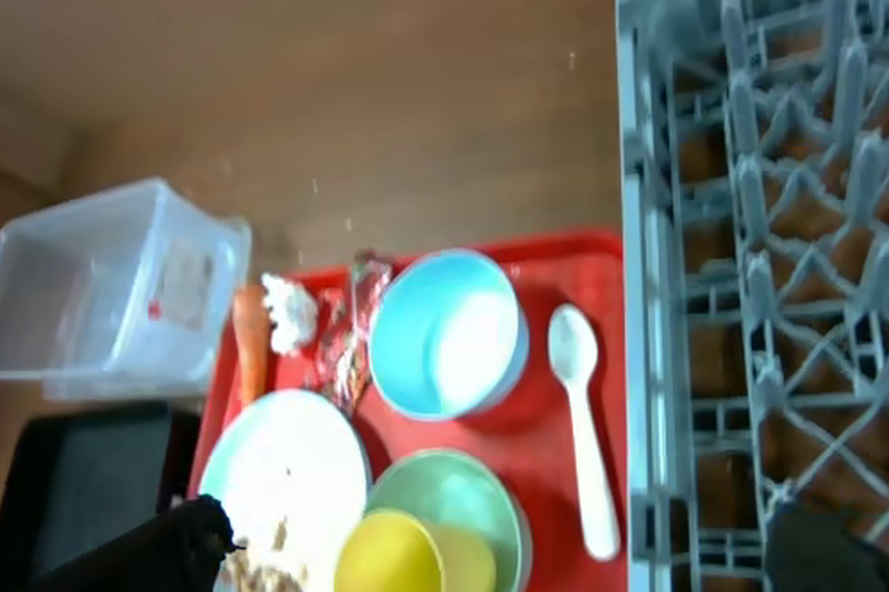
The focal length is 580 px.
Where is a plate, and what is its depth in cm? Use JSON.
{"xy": [286, 471], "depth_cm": 47.3}
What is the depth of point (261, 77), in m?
0.690
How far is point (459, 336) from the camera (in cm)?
44.0
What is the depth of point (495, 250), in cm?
43.5
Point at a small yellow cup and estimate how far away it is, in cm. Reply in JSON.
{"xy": [416, 567], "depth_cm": 34.0}
